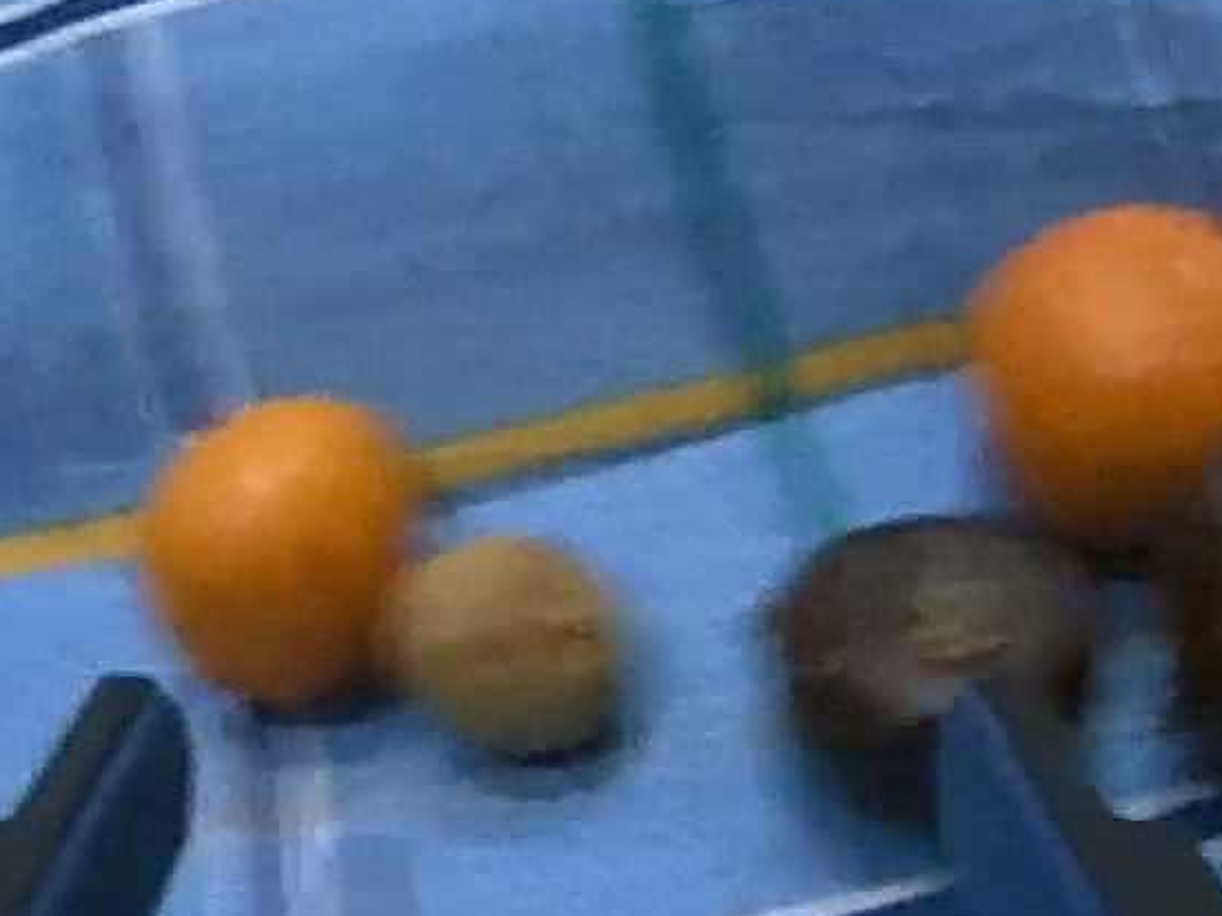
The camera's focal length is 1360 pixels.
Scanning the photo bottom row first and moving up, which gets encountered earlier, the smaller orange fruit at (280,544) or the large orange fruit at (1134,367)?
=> the smaller orange fruit
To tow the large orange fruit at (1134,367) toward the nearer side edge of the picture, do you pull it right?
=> yes
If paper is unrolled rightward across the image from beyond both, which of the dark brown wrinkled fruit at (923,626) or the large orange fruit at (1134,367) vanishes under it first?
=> the dark brown wrinkled fruit
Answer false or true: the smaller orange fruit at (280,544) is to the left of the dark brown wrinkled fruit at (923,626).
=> true
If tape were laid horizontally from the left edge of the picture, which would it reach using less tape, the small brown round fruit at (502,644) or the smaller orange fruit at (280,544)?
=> the smaller orange fruit
